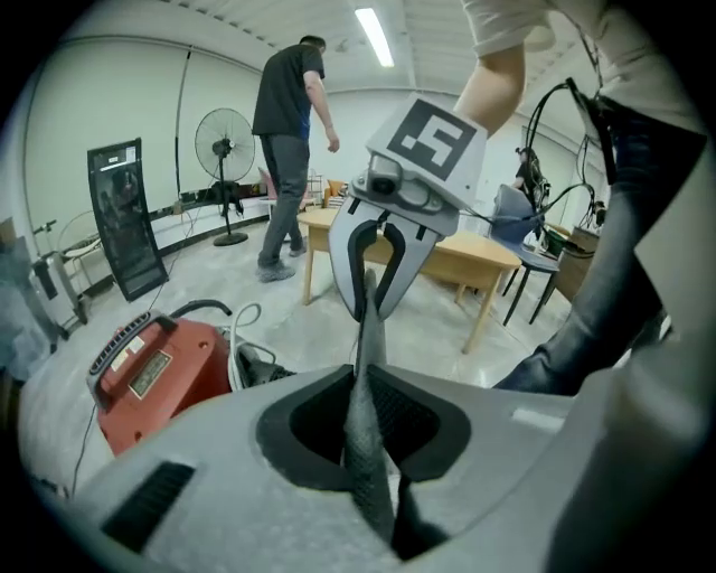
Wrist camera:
> Give the depth of the standing fan at pixel (223,147) relative to the camera.
Approximately 119.3 cm.
> Estimate the distance between the camera and the spot at pixel (358,142).
Approximately 295.4 cm.
> Out of the spot at pixel (442,210) and the spot at pixel (210,311), which is closer in?
The spot at pixel (442,210).
> What's the camera depth reading for the spot at pixel (363,138)?
Approximately 288.5 cm.
> How far is the spot at pixel (406,341) from where the picture was taken?
Approximately 74.6 cm.
> Depth reading at the spot at pixel (339,347)?
Approximately 70.1 cm.
